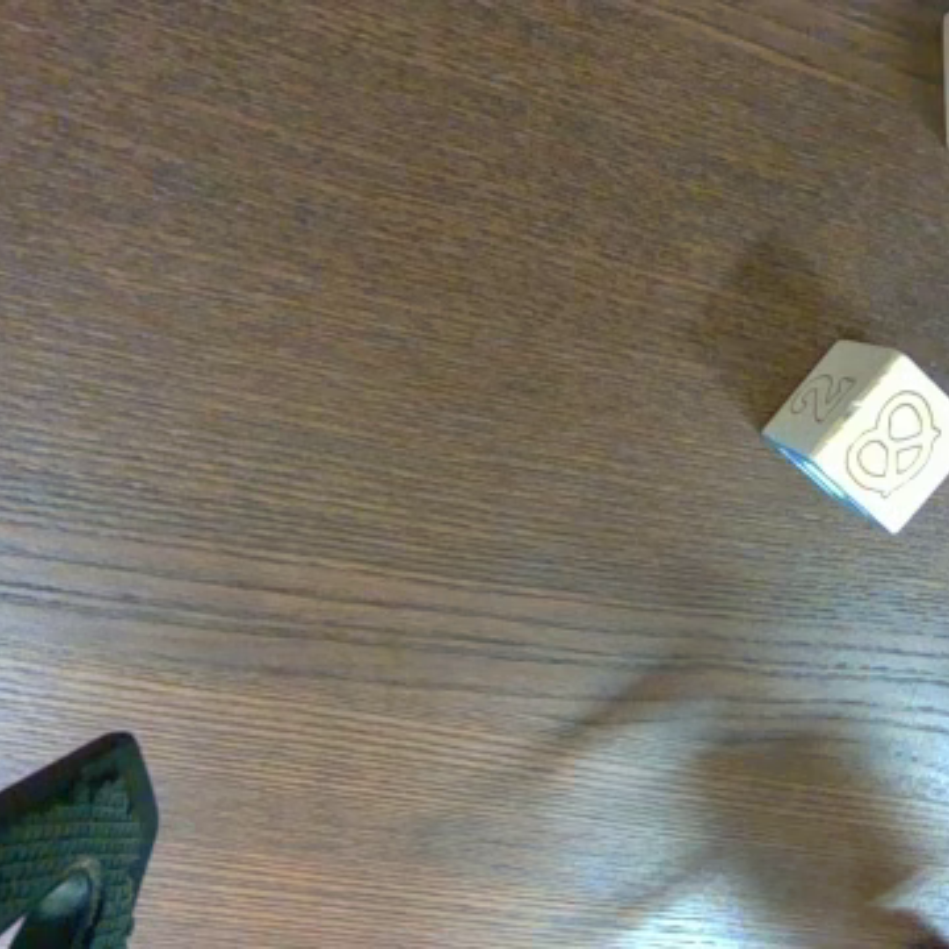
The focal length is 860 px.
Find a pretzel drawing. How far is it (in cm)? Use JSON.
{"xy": [894, 444], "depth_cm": 18.8}
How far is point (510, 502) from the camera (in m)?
0.211
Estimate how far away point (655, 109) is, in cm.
19.5
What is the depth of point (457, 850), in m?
0.231
